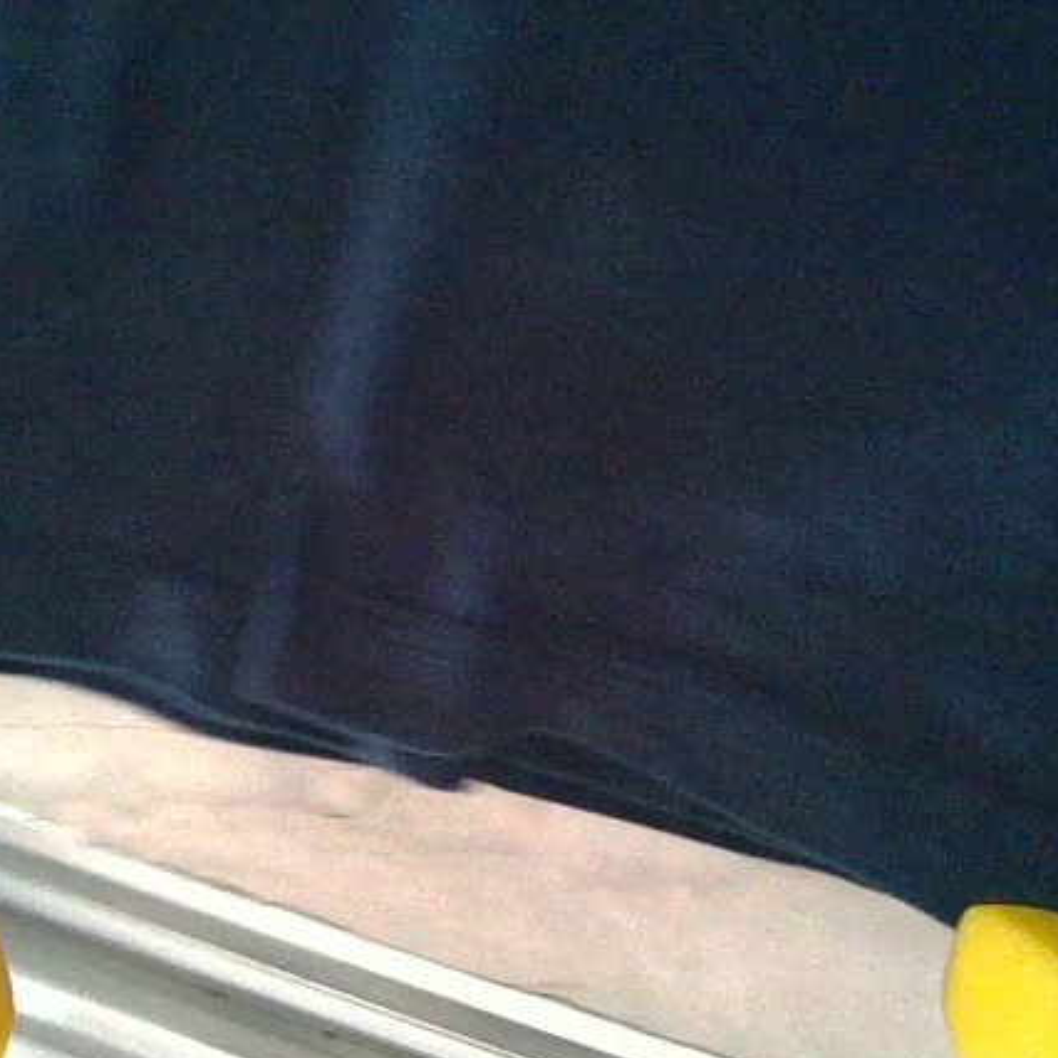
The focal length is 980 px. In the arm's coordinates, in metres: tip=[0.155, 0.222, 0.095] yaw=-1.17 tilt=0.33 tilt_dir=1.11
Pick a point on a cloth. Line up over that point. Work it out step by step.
Cloth: at (680, 419)
Spot straight below the gripper: (569, 708)
Error right in the image: about 0.016 m
Error up in the image: about 0.049 m
Image right, in the arm's axes = (cos(yaw), sin(yaw)) = (cos(-1.17), sin(-1.17)) = (0.390, -0.921)
Image up, in the arm's axes = (-sin(yaw), cos(yaw)) = (0.921, 0.390)
Move = error right * image right + error up * image up = 0.016 * (0.390, -0.921) + 0.049 * (0.921, 0.390) = (0.051, 0.004) m
New position = tip + move = (0.155, 0.222) + (0.051, 0.004) = (0.206, 0.226) m
Distance to move = sqrt(0.051^2 + 0.004^2) = 0.051 m
Lined up to begin with (within 0.02 m)? 0.051 >= 0.02, so no
